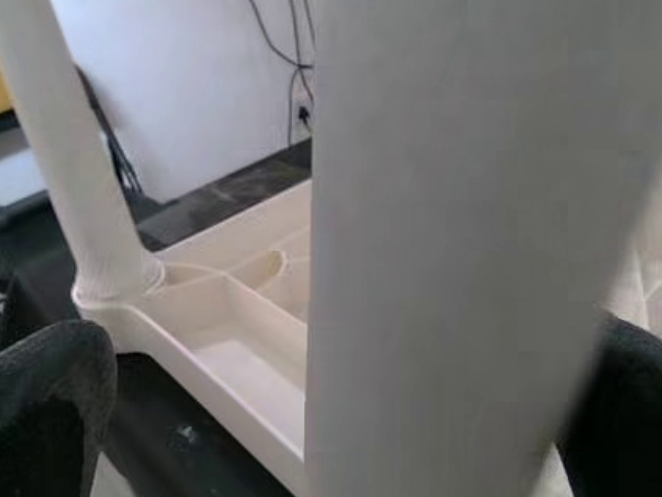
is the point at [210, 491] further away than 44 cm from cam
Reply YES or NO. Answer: NO
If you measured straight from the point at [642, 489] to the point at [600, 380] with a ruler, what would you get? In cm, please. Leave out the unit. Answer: 1.3
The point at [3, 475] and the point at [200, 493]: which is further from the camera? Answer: point at [200, 493]
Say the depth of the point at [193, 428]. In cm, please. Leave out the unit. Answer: 30.9
